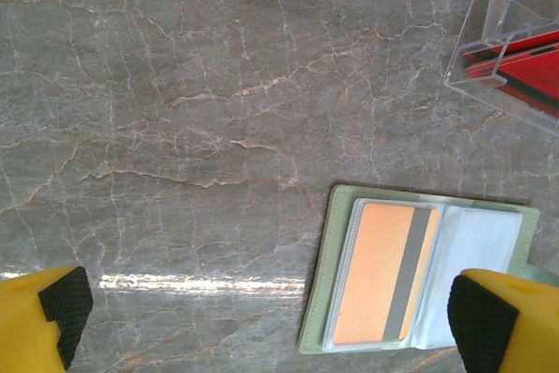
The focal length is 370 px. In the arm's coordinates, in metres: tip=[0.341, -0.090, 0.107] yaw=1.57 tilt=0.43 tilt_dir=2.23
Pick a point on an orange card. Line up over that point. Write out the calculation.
Orange card: at (374, 274)
Spot straight below the gripper: (204, 184)
Gap right in the picture ~ 0.094 m
Gap up in the picture ~ -0.063 m
Picture right, in the arm's axes = (cos(yaw), sin(yaw)) = (cos(1.57), sin(1.57)) = (0.001, 1.000)
Picture up, in the arm's axes = (-sin(yaw), cos(yaw)) = (-1.000, 0.001)
Move = gap right * picture right + gap up * picture up = 0.094 * (0.001, 1.000) + (-0.063) * (-1.000, 0.001) = (0.063, 0.094) m
Goal = tip + move = (0.341, -0.090) + (0.063, 0.094) = (0.404, 0.004) m
Length of the move = sqrt(0.063**2 + 0.094**2) = 0.113 m
Lined up to begin with (within 0.02 m)? 0.113 >= 0.02, so no
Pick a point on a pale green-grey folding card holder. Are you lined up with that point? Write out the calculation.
Pale green-grey folding card holder: at (481, 256)
Spot straight below the gripper: (204, 184)
Gap right in the picture ~ 0.173 m
Gap up in the picture ~ -0.064 m
Picture right, in the arm's axes = (cos(yaw), sin(yaw)) = (cos(1.57), sin(1.57)) = (0.001, 1.000)
Picture up, in the arm's axes = (-sin(yaw), cos(yaw)) = (-1.000, 0.001)
Move = gap right * picture right + gap up * picture up = 0.173 * (0.001, 1.000) + (-0.064) * (-1.000, 0.001) = (0.064, 0.173) m
Goal = tip + move = (0.341, -0.090) + (0.064, 0.173) = (0.405, 0.083) m
Length of the move = sqrt(0.064**2 + 0.173**2) = 0.184 m
Lined up (within 0.02 m)? 0.184 >= 0.02, so no
